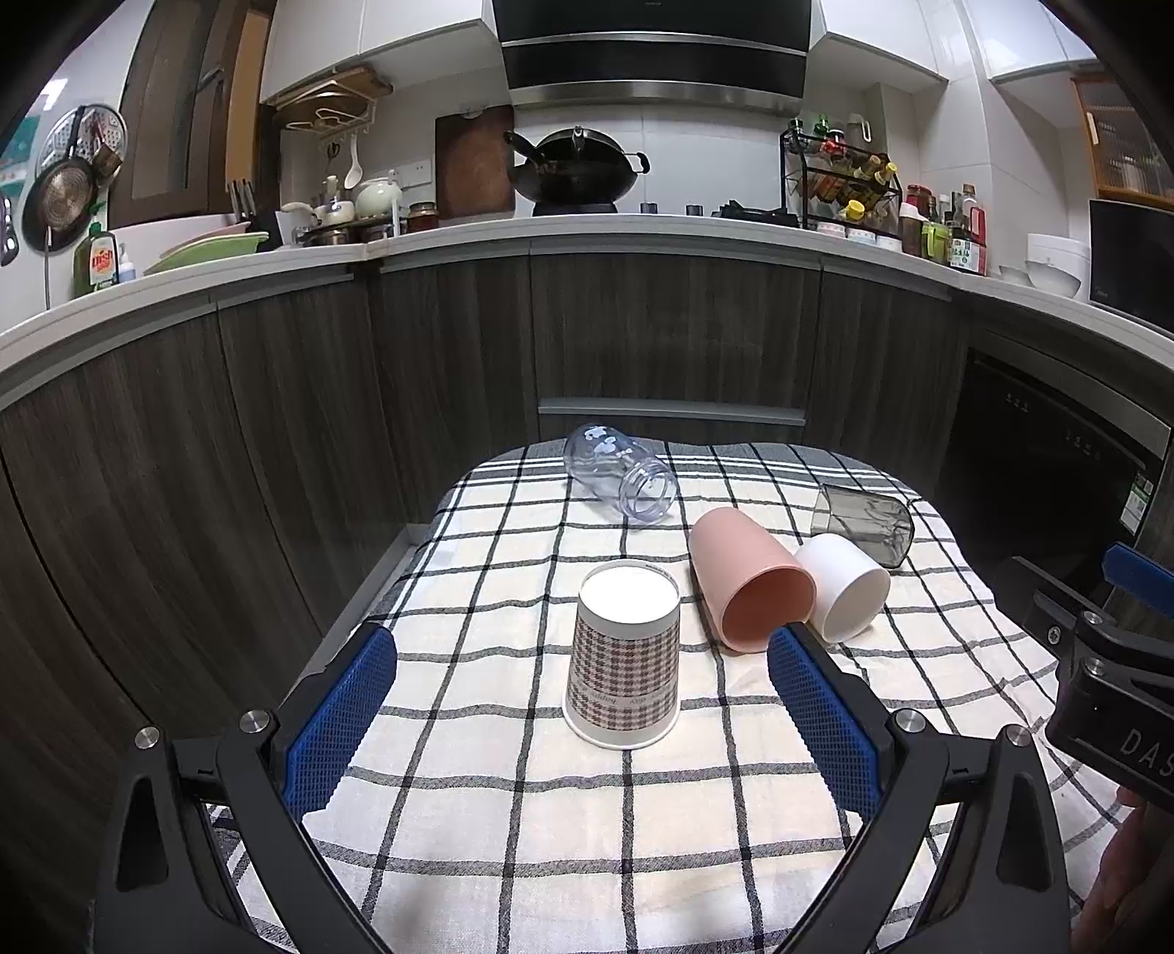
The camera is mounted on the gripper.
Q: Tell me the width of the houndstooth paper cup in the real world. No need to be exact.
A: 6 cm.
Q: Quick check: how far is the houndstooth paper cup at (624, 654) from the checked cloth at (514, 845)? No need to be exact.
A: 11 cm.
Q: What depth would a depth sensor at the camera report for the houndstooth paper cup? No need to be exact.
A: 20 cm.
